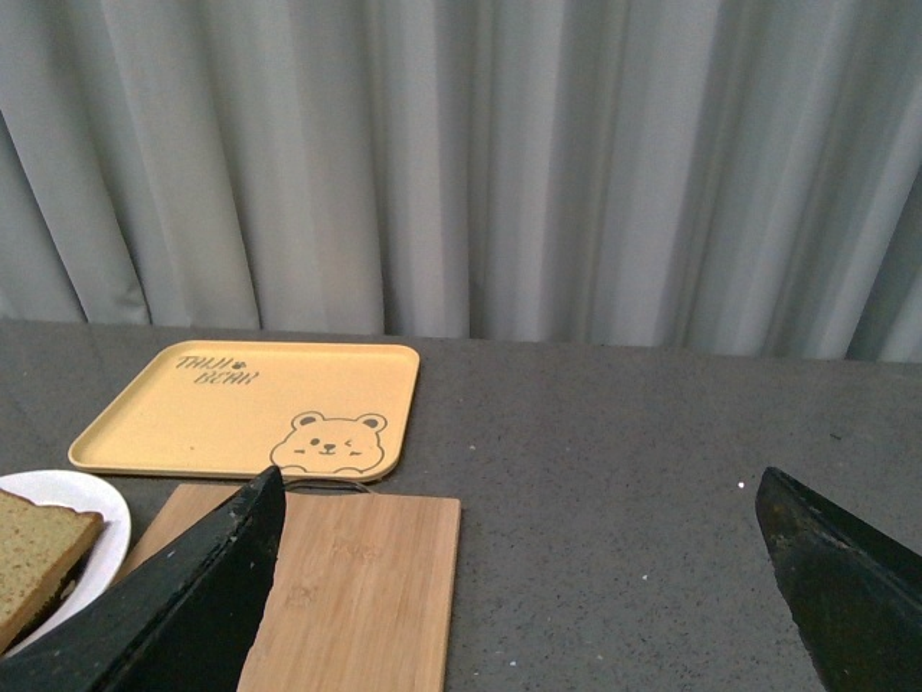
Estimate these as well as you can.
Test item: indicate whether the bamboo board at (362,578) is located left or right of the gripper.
left
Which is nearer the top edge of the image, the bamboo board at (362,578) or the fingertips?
the fingertips
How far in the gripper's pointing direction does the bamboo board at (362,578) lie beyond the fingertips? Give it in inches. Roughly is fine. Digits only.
7
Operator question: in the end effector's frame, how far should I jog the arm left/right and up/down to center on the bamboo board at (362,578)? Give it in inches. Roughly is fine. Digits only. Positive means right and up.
[-3, -10]
